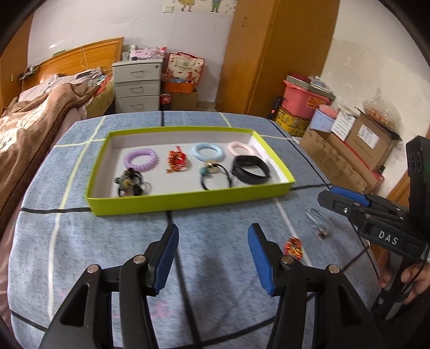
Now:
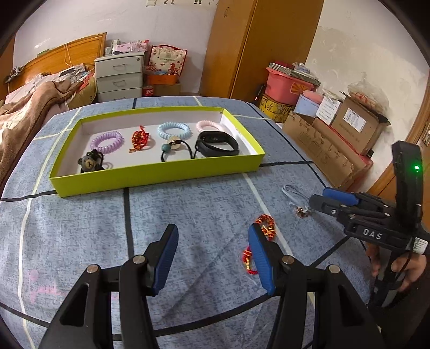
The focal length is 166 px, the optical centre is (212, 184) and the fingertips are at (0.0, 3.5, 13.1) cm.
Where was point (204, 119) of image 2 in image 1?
[235, 140]
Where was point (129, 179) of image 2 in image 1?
[174, 204]
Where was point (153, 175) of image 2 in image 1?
[196, 200]
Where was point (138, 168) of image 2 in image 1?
[183, 195]
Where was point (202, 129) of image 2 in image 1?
[234, 152]
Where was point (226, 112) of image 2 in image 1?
[255, 133]
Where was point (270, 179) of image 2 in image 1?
[297, 203]
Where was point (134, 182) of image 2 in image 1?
[178, 206]
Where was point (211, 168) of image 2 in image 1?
[248, 195]
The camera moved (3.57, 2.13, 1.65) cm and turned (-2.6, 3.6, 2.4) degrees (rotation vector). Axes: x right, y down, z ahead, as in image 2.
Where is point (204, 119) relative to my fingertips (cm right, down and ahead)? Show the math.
In image 1: (235, 140)
Lens distortion: small
With the camera's turn undone = (235, 140) rotated by (2.6, -3.6, -2.4) degrees = (223, 131)
Parallax in x = 223 - 204 = 19 px
Pixels from centre = 223 - 212 = 11 px
Depth = (focal length · move right - pixels from centre · move ahead) / parallax = (166 · 3.57 - 11 · 1.65) / 19 = (592.62 - 18.15) / 19 = 574.47 / 19 = 30.2 cm
Right of the camera ≈ -1.5 cm
Down from the camera ≈ -12.8 cm
Offset = (right, down, depth) - fingertips = (-1.5, -12.8, 30.2) - (0.0, 3.5, 13.1) = (-1.5, -16.3, 17.1) cm
Between the fingers? no
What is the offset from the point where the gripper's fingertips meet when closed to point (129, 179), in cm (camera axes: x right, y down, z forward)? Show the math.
In image 1: (174, 204)
Lens distortion: too large to triangulate
Estimated depth ≈ 16.2 cm
Right of the camera ≈ -8.9 cm
Down from the camera ≈ -0.6 cm
Offset = (right, down, depth) - fingertips = (-8.9, -0.6, 16.2) - (0.0, 3.5, 13.1) = (-8.9, -4.1, 3.1) cm
Between the fingers? no
